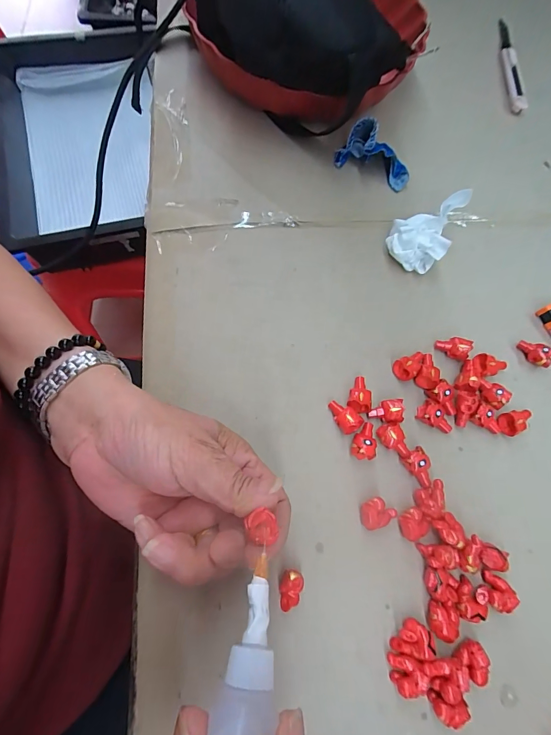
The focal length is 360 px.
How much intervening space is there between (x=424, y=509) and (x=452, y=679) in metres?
0.087

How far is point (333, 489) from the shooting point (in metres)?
0.246

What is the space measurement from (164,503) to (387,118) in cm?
47.0

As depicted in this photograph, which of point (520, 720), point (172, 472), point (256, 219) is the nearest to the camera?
point (172, 472)

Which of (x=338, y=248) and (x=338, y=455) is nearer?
(x=338, y=455)

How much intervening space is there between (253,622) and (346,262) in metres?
0.261

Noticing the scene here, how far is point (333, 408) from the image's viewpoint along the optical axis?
258 mm

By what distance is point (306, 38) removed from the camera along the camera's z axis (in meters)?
0.269

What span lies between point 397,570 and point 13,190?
80.0cm

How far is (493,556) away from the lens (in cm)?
22.7

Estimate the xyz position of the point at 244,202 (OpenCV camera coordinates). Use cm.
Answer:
(-2.8, -14.6, 31.5)

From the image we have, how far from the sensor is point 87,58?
64.3cm

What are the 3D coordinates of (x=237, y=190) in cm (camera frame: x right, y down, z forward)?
(-3.4, -15.8, 32.0)

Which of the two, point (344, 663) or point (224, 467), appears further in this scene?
point (344, 663)

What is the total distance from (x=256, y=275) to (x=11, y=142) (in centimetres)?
59.8

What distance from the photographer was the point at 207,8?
29.8cm

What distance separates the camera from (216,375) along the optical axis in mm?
270

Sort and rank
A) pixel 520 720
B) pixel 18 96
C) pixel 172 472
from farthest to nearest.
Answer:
1. pixel 18 96
2. pixel 520 720
3. pixel 172 472

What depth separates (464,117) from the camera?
17.52 inches

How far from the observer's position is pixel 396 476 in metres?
0.250

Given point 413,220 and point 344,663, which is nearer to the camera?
point 344,663

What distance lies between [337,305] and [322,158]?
0.162 m

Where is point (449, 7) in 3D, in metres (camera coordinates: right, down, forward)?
(0.289, -0.596, 0.593)
